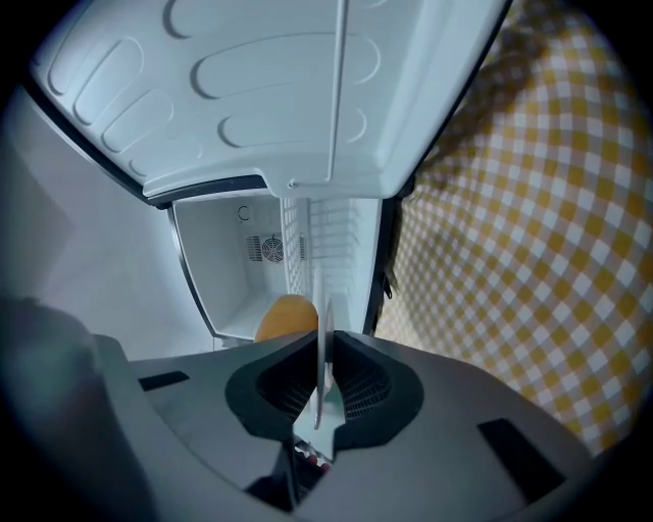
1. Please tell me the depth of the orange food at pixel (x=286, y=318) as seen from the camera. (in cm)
12.1cm
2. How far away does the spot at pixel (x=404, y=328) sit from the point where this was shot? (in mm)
247mm
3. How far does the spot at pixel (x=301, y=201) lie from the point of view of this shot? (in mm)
439mm
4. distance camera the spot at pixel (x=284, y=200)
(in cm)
28.5cm
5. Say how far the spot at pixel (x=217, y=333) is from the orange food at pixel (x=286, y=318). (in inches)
16.9in
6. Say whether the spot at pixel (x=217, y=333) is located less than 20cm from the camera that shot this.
no
